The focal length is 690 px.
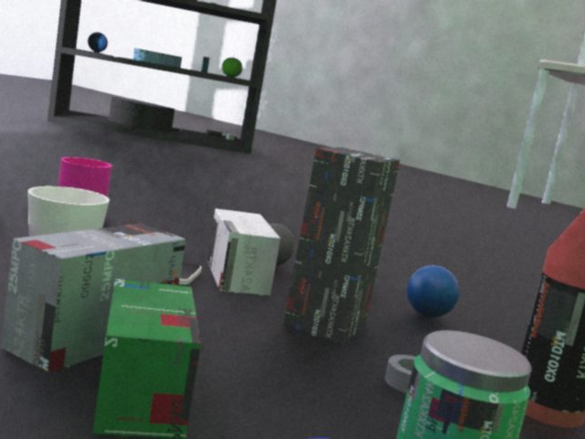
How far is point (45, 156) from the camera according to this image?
5.105 feet

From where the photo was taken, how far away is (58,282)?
54.8cm

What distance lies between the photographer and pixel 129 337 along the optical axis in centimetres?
47.6

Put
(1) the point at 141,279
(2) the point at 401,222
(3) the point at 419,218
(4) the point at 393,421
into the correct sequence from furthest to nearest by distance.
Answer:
(3) the point at 419,218 > (2) the point at 401,222 > (1) the point at 141,279 > (4) the point at 393,421

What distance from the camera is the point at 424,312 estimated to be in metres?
0.878

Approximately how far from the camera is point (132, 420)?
0.490 meters

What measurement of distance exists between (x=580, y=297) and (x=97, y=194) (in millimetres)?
499

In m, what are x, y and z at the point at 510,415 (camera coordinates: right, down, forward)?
(0.151, 0.135, 0.477)

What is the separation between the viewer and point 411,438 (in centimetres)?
50.0

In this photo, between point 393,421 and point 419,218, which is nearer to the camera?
point 393,421

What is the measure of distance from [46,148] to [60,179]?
2.260ft

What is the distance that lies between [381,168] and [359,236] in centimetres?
7.4

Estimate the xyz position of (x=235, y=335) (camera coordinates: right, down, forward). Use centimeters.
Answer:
(-5.9, 11.9, 71.6)

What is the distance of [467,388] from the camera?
1.558ft

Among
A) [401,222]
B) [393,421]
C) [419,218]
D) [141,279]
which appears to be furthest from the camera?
[419,218]

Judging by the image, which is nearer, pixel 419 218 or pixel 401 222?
pixel 401 222

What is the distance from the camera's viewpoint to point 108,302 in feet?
1.975

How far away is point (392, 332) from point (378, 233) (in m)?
0.127

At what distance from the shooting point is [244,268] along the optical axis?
84.7 centimetres

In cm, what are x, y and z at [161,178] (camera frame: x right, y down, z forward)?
(-29.3, -9.1, 154.8)

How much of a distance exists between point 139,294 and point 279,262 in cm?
43.9

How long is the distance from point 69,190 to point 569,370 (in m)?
0.539
